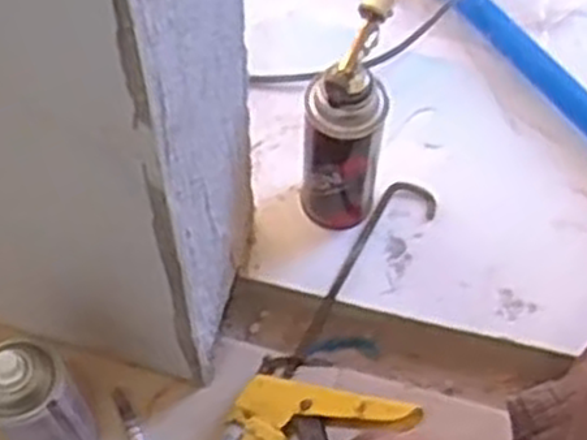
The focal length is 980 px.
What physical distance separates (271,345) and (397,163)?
8.23 inches

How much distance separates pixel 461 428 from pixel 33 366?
35.6 cm

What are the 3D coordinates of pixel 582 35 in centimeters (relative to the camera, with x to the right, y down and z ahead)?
(29.2, -18.6, 97.6)

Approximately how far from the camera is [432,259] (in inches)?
34.71

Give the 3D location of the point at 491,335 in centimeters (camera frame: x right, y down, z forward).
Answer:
(17.1, 9.9, 83.9)

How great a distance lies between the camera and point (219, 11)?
59.2 cm

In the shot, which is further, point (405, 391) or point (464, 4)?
point (464, 4)

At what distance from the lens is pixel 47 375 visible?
693 millimetres

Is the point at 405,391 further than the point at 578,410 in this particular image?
Yes

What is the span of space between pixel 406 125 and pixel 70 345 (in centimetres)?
37.1

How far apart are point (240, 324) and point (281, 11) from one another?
349 mm

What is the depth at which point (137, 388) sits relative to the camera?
0.855 meters

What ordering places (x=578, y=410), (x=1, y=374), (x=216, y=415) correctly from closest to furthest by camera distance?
(x=578, y=410), (x=1, y=374), (x=216, y=415)

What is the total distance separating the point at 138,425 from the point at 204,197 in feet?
0.830

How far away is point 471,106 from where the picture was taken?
954 mm

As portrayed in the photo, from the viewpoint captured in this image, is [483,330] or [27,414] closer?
[27,414]

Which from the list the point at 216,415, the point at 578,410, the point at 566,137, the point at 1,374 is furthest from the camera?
the point at 566,137

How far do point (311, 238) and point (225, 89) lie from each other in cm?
27.8

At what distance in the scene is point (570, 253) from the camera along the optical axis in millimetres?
873

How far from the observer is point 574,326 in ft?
2.760

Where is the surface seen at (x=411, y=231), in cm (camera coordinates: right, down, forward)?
(10.9, 1.0, 89.4)

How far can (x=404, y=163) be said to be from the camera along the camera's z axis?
925mm

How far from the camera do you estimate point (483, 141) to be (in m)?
0.938
